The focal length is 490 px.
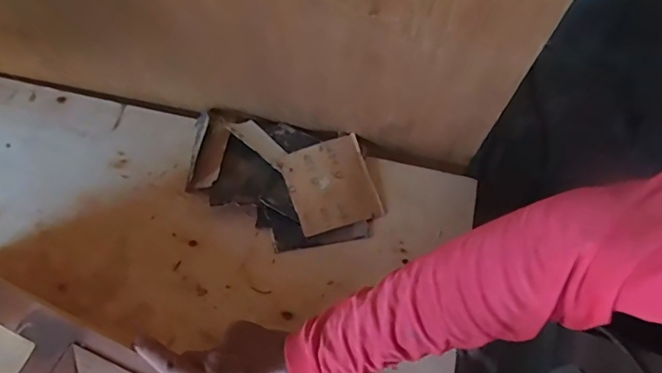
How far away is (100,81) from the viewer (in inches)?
25.25

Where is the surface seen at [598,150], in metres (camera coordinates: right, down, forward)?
(1.021, -0.138, 1.867)

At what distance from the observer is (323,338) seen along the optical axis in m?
0.430

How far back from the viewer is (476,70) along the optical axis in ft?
1.436

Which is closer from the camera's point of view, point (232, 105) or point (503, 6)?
point (503, 6)

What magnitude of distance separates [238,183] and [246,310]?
15.0 centimetres

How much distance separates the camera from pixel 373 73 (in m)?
0.477

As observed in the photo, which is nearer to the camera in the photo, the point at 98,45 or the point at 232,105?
the point at 98,45

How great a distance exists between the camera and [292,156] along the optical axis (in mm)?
600

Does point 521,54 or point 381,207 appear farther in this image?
point 381,207

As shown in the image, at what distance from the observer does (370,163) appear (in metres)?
0.620

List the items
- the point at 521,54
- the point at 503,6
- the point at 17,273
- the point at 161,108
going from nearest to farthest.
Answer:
the point at 503,6 → the point at 521,54 → the point at 17,273 → the point at 161,108

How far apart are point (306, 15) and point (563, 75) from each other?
164.3 cm

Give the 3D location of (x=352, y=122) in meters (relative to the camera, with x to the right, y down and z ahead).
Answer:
(0.026, -0.077, 0.591)

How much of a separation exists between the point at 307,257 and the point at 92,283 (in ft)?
0.785

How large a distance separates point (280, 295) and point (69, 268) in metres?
0.238

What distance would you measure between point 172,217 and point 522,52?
1.379ft

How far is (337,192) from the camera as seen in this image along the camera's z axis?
58.3 cm

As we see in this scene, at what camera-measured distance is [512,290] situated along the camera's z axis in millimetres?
328

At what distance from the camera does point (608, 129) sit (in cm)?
182.7

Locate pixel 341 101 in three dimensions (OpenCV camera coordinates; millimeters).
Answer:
(12, -95, 549)

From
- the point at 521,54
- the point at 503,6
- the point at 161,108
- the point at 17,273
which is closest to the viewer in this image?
the point at 503,6

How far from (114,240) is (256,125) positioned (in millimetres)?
216
